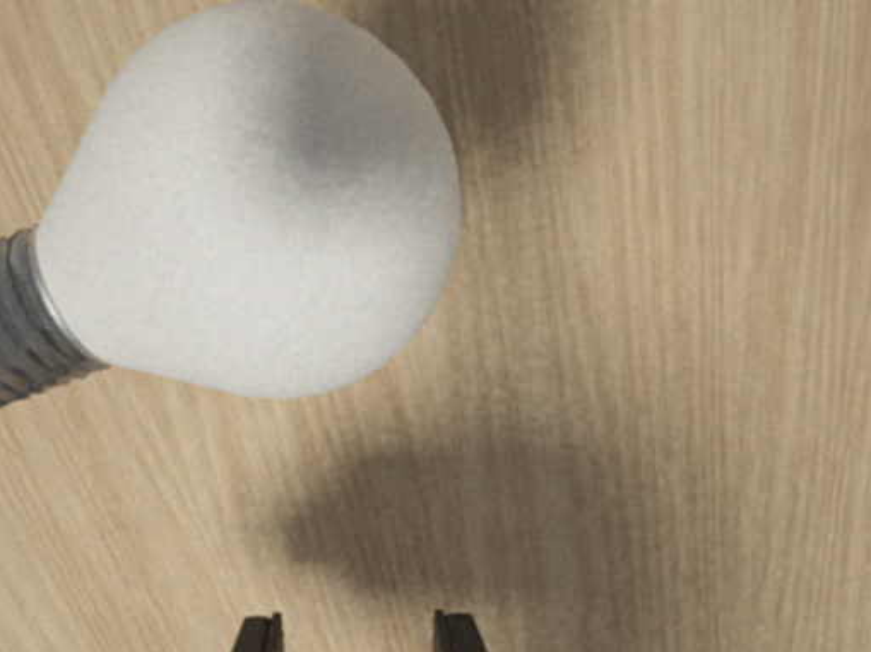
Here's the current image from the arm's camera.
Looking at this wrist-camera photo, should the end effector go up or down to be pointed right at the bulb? up
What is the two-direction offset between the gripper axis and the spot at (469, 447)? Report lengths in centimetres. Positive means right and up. (2.8, 2.8)
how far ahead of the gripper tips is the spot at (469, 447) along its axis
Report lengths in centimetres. 3.5
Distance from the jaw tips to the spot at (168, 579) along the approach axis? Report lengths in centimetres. 3.4
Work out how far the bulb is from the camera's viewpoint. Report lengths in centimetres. 6.9
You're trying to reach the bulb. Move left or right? left
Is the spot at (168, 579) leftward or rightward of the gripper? left
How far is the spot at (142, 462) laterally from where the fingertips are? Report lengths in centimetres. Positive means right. -5.2
